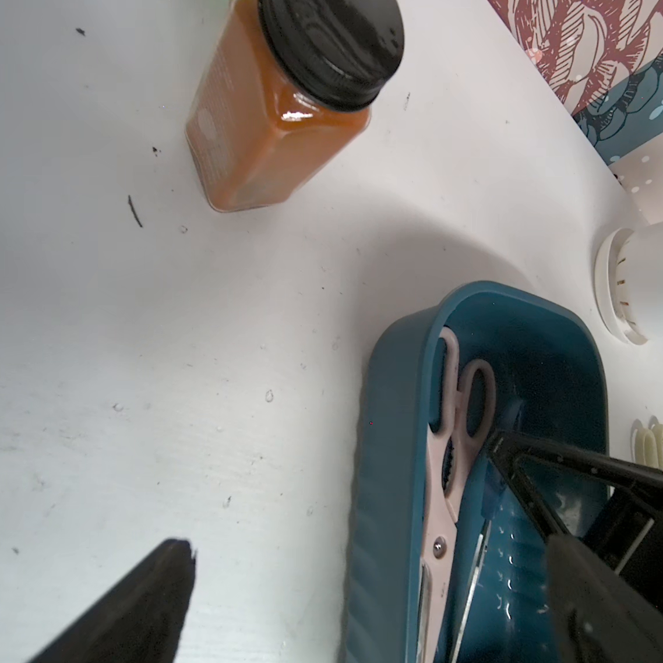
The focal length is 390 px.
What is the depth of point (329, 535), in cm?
20.8
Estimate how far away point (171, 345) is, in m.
0.173
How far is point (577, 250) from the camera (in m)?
0.388
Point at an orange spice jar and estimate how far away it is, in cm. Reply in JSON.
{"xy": [309, 49], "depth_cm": 10.4}
